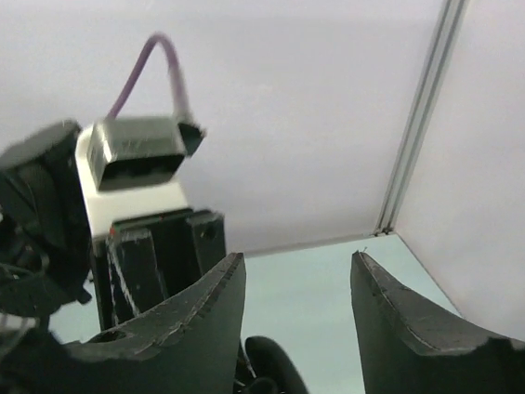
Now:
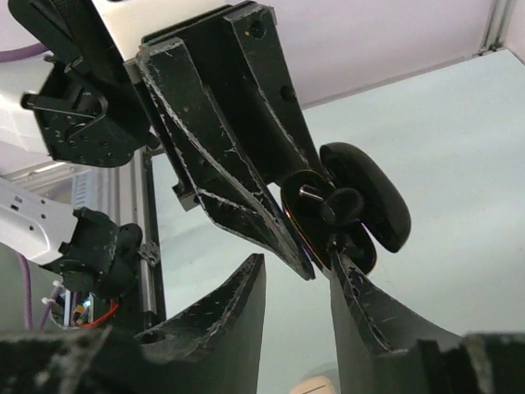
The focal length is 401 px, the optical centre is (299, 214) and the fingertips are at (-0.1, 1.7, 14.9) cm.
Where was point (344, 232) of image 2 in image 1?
out of view
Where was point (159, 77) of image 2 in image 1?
[123, 259]
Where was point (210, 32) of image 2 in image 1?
[172, 229]
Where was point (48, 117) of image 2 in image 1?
out of view
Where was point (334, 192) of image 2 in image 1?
[254, 381]
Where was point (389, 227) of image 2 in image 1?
out of view
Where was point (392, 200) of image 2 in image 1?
[299, 389]
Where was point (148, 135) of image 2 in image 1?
[81, 291]
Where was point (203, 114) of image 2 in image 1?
[152, 293]
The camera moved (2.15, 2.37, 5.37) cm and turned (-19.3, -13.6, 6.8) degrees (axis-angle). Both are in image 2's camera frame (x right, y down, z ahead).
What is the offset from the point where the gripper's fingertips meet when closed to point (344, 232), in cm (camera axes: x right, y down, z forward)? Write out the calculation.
Same point in image 1: out of view, so can't triangulate
Depth by eye ≈ 15.9 cm
Right of the camera = (x - centre x) * depth / focal length = (344 - 299) * 15.9 / 401 = 1.8 cm
Down from the camera = (y - centre y) * depth / focal length = (232 - 214) * 15.9 / 401 = 0.7 cm
Offset = (right, down, depth) - fingertips = (1.8, 0.7, 15.9) - (-0.1, 1.7, 14.9) = (1.9, -1.0, 1.0) cm
Would closing now pinch that exact spot? maybe
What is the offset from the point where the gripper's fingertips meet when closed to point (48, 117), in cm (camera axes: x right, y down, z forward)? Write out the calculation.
Same point in image 1: out of view, so can't triangulate
Depth by eye ≈ 27.8 cm
Right of the camera ≈ -17.6 cm
Down from the camera ≈ -6.8 cm
Offset = (right, down, depth) - fingertips = (-17.6, -6.8, 27.8) - (-0.1, 1.7, 14.9) = (-17.5, -8.5, 12.9) cm
Would closing now pinch that exact spot? no
